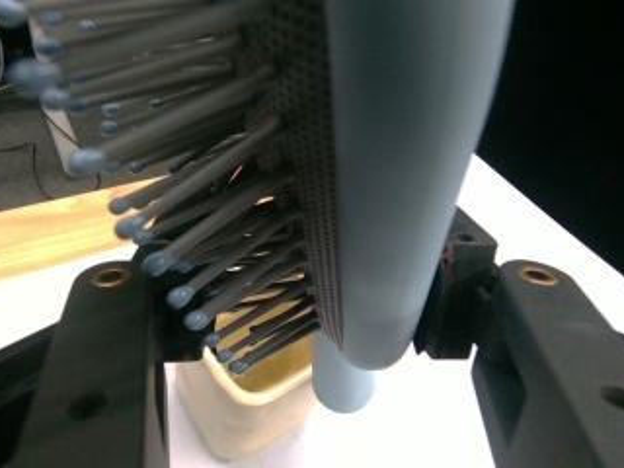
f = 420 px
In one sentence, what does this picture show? It shows a close-up of a blue-grey hairbrush between black gripper fingers, above a white surface with a cream container on it.
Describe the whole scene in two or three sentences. A blue-grey hairbrush with dark, ball-tipped bristles fills much of the view, between the black fingers of a gripper. Below it, a cream-coloured container with a yellowish inside stands on a white surface. A strip of light wood and a dark grey floor with a thin cable are visible in the background on the left.
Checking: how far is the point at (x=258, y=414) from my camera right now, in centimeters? About 20.8 centimeters.
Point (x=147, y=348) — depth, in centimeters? About 6.2 centimeters.
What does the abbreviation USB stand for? Universal Serial Bus
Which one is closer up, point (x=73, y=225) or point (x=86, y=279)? Point (x=86, y=279).
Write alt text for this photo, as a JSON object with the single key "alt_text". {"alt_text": "Blue-grey hairbrush with ball-tipped bristles seen close up between black gripper fingers, with a cream container on a white surface below"}
